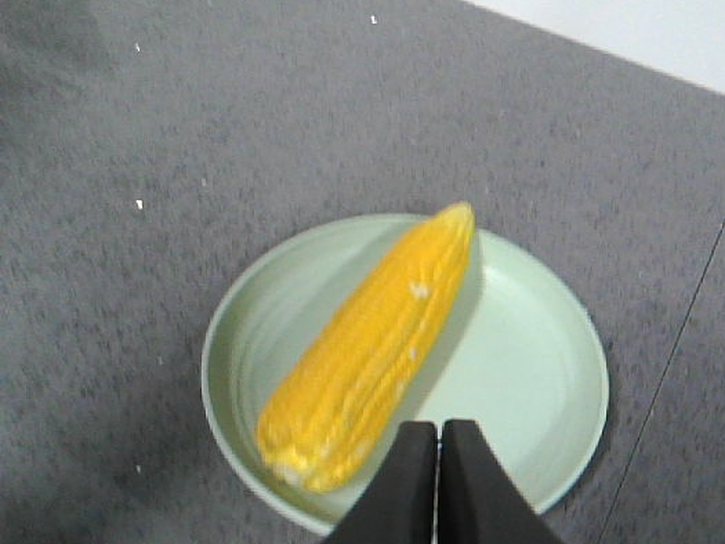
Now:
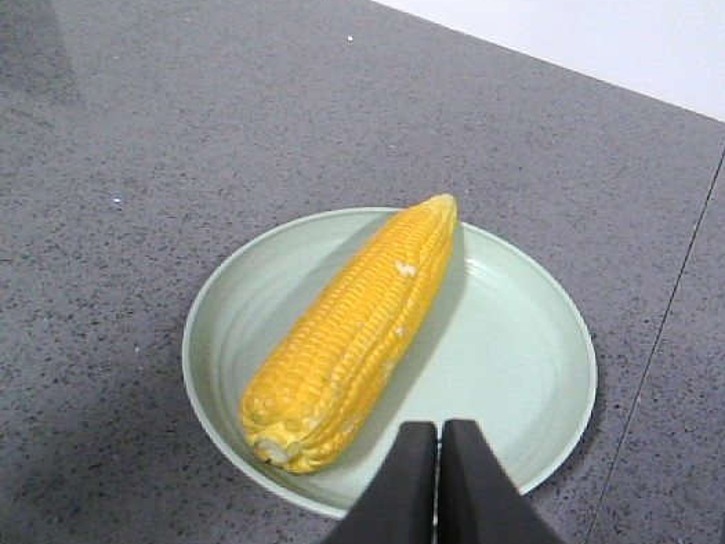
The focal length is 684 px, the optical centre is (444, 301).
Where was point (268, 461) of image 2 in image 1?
[284, 481]
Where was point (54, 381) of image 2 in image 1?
[81, 393]
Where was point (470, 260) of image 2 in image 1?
[487, 267]
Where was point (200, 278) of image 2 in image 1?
[221, 285]
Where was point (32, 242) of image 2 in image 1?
[58, 250]
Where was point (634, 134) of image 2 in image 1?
[662, 123]
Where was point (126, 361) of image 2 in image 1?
[149, 371]
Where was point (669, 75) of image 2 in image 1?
[702, 57]
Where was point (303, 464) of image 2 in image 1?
[316, 485]
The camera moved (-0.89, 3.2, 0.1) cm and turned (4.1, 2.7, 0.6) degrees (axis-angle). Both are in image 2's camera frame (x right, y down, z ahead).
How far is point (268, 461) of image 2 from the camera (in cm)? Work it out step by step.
Match in image 1: (284, 481)
Lens distortion: small
Corrected for the turn = (284, 481) rotated by (-4.1, -2.7, -0.6) degrees = (248, 539)
Disparity in y = 539 − 461 = 78 px
Pixels from centre = 539 − 301 = 238 px
Depth = (focal length × move down − pixels from centre × move ahead) / disparity = (684 × 3.2 − 238 × 0.1) / 78 = (2188.8 − 23.8) / 78 = 2165 / 78 = 27.8 cm
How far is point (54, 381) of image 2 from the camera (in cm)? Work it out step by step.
Match in image 1: (81, 393)
Lens distortion: small
Corrected for the turn = (81, 393) rotated by (-4.1, -2.7, -0.6) degrees = (35, 451)
Disparity in y = 451 − 381 = 70 px
Pixels from centre = 451 − 301 = 150 px
Depth = (focal length × move down − pixels from centre × move ahead) / disparity = (684 × 3.2 − 150 × 0.1) / 70 = (2188.8 − 15) / 70 = 2173.8 / 70 = 31.1 cm
